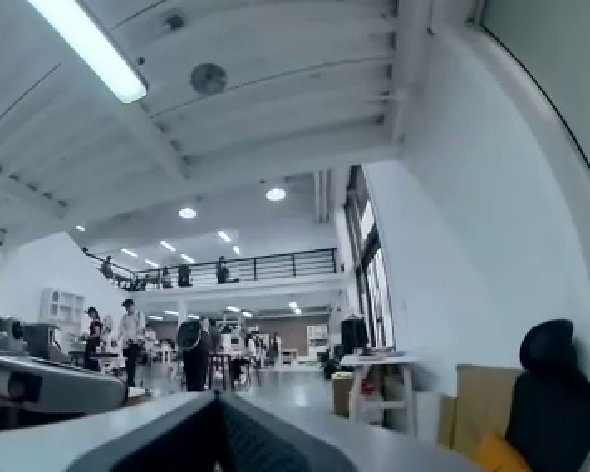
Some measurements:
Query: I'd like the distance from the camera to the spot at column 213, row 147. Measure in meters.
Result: 2.181 m
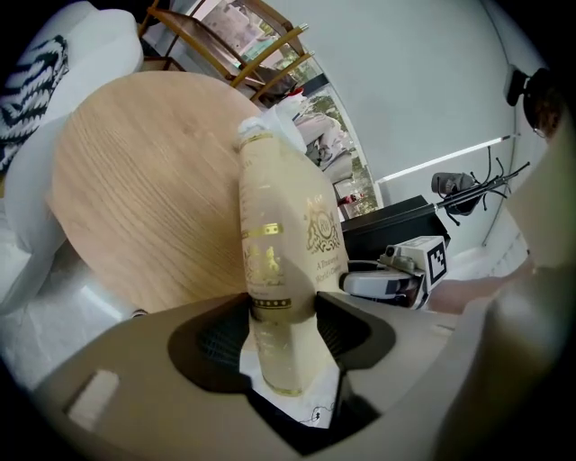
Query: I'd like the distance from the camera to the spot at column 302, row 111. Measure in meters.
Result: 0.616 m
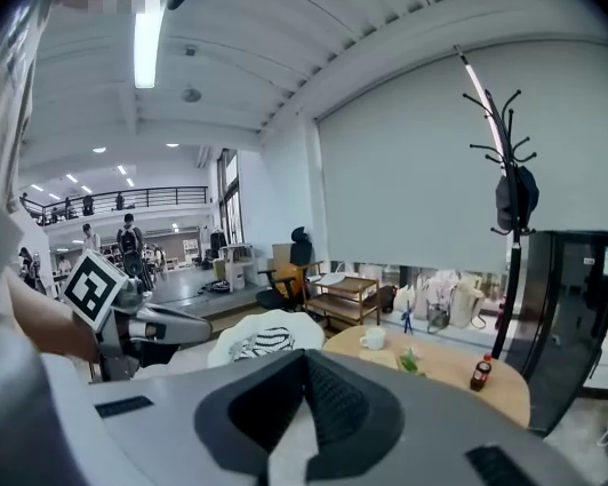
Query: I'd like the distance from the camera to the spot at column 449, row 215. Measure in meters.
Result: 1.049 m
